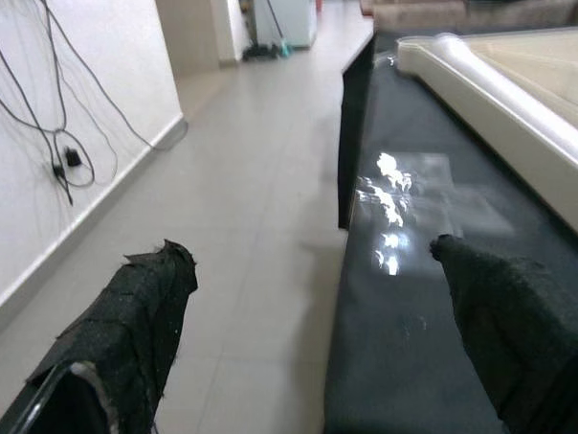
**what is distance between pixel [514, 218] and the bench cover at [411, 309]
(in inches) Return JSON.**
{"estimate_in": 4.9}

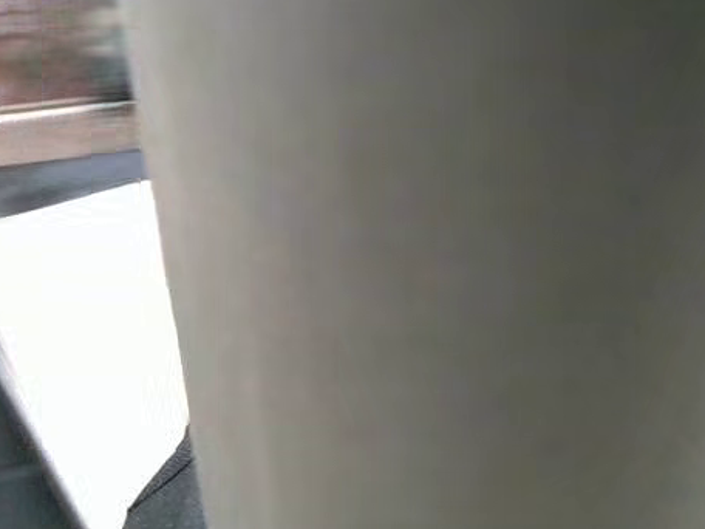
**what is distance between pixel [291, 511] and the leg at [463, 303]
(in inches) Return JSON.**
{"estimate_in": 1.0}

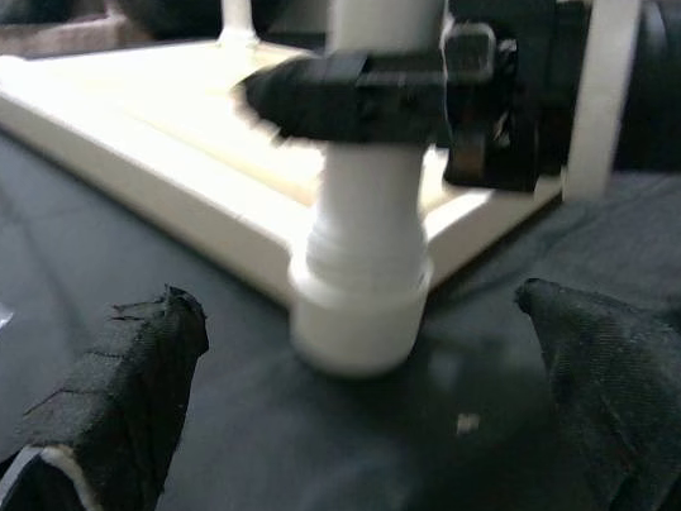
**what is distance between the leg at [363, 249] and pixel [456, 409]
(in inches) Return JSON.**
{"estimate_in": 2.8}

